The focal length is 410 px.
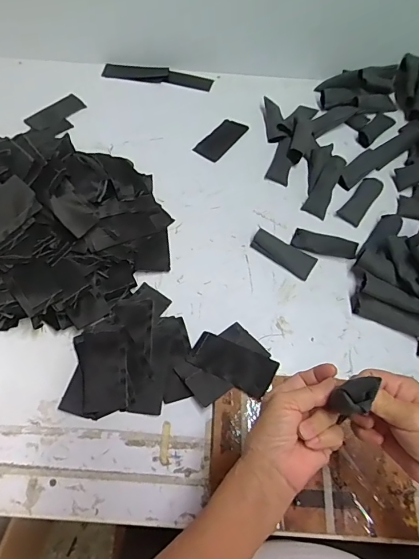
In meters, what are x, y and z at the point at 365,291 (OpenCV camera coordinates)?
(0.224, 0.018, 0.586)

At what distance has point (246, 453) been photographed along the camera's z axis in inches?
13.09

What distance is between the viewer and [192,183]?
0.735 m

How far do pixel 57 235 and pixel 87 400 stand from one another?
235 millimetres

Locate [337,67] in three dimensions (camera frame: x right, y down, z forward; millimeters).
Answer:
(291, -483, 929)

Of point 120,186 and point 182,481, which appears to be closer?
point 182,481

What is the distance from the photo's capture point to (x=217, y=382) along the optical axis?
1.758 feet

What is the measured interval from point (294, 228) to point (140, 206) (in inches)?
10.22

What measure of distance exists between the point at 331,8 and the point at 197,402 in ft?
2.789

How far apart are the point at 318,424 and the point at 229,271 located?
13.11 inches

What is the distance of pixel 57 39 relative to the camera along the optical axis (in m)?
1.029

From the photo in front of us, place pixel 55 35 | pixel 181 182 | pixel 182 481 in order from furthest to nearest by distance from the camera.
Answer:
pixel 55 35 > pixel 181 182 > pixel 182 481

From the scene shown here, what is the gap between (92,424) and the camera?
1.695 ft

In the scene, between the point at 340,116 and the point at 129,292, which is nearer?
the point at 129,292

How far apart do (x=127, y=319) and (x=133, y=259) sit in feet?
0.314

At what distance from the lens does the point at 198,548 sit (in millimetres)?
309

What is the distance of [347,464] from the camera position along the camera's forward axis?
19.29 inches

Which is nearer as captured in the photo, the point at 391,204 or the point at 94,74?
the point at 391,204

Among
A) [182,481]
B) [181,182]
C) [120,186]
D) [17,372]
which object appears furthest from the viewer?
[181,182]

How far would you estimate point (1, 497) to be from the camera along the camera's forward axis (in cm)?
47.2

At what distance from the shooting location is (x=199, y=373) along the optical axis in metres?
0.542

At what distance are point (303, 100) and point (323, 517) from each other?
0.759 meters

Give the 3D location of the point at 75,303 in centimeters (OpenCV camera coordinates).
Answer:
(-18.3, 3.3, 55.8)
